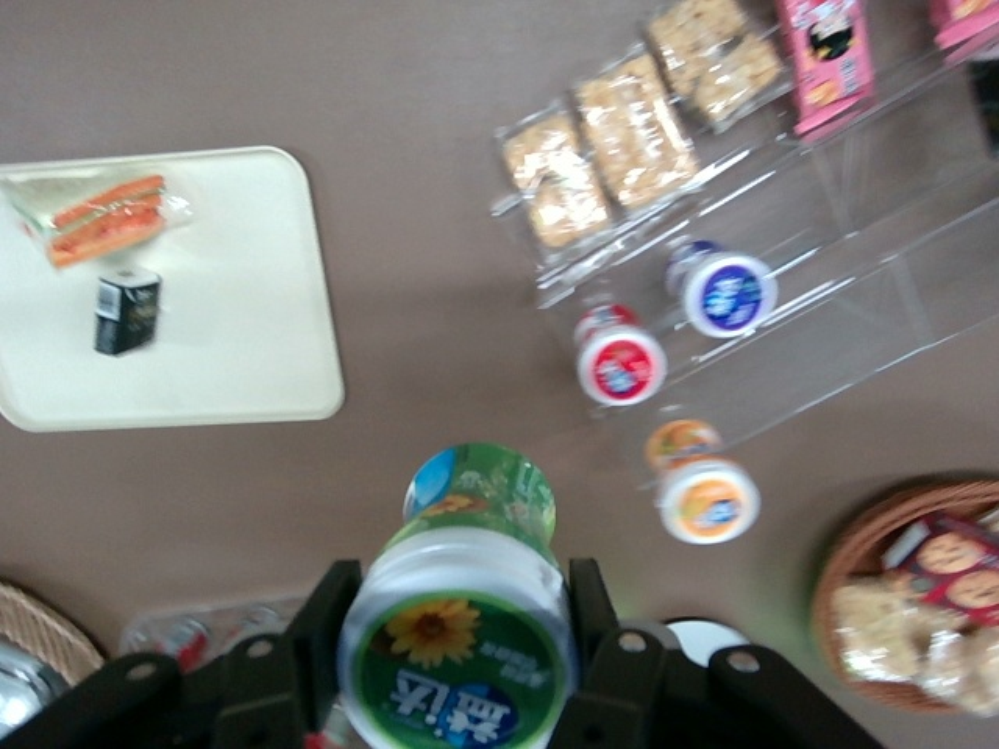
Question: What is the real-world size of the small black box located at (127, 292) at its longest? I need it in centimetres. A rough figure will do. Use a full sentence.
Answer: The true length of the small black box located at (127, 292), not its pixel size, is 8 cm.

